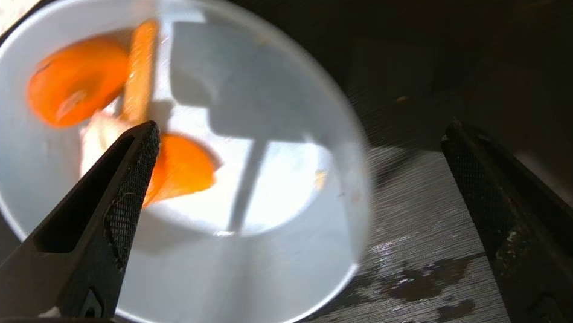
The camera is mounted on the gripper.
Give the depth of the point at 219,224 relative to the camera. Report lengths in metres. Use a full sentence.
Answer:
Measured from the camera, the point at 219,224 is 0.173 meters away.
Distance of the point at 7,181 from the lens? Report lengths in metres. Use a full sentence.
Answer:
The distance from the camera to the point at 7,181 is 0.127 meters.
How far from the point at 219,224 is the point at 533,152? Report lengths in metres. Use a full sentence.
Answer:
The estimated distance from the point at 219,224 to the point at 533,152 is 0.129 meters.
From this vantage point, how far off is the point at 476,178? Report lengths in metres. Tell me briefly.
Answer:
The scene depth at the point at 476,178 is 0.104 meters.
Next: the point at 66,55 or the point at 533,152, which is closer to the camera? Use a full sentence.
Answer:
Depth-wise, of the point at 66,55 and the point at 533,152, the nearer is the point at 66,55.
Depth reading at the point at 560,6? Report lengths in metres. Use a full sentence.
Answer:
The point at 560,6 appears at a camera distance of 0.125 meters.
Can you tell how far the point at 449,17 is from the camera? Report lengths in metres. Use a full sentence.
Answer:
From the look of it, the point at 449,17 is 0.130 meters from the camera.
How much is the distance from the point at 66,55 to the point at 449,17? Report lengths in metres. Use a full sentence.
Answer:
A string stretched from the point at 66,55 to the point at 449,17 would measure 0.124 meters.
